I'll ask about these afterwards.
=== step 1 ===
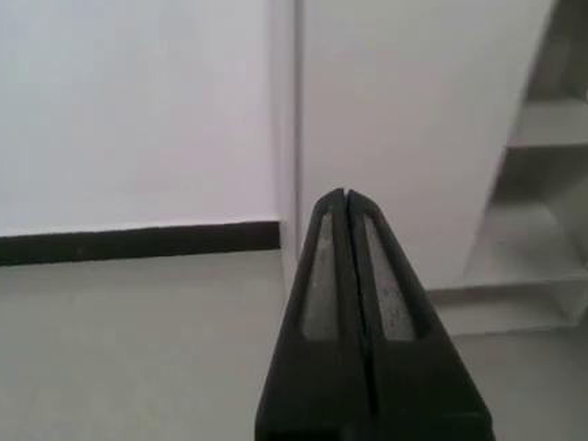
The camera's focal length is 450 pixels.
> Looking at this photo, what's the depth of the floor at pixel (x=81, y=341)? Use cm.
about 68.0 cm
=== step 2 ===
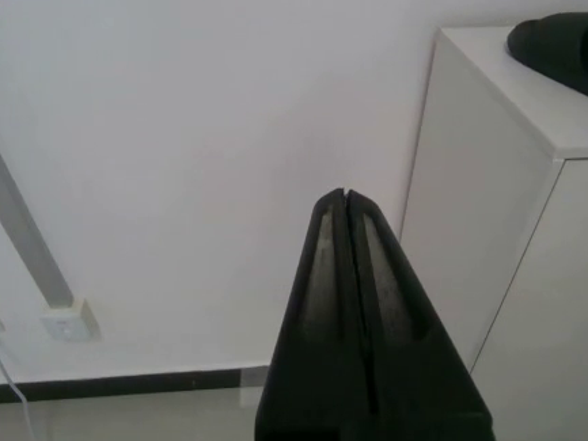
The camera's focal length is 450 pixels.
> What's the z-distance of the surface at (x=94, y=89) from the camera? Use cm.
about 48.6 cm
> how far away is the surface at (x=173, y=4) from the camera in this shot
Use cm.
about 44.2 cm
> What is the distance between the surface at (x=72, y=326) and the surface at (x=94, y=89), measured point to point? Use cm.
about 39.1 cm
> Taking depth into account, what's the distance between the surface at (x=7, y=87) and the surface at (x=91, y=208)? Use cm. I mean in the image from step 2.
about 16.8 cm
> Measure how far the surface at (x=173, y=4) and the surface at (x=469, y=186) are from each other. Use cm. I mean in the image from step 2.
about 33.9 cm
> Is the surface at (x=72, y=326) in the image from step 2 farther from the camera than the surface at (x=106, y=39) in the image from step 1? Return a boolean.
true
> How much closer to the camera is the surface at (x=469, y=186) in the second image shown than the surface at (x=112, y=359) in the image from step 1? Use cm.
25.6 cm
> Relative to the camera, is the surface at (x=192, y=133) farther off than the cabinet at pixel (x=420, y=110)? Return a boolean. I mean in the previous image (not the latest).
true
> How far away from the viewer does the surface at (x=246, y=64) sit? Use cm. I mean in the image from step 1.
about 62.7 cm
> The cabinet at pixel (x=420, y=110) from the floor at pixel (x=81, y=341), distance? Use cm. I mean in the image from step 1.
about 59.2 cm
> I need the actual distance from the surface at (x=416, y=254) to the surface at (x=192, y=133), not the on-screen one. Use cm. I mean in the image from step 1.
about 37.8 cm
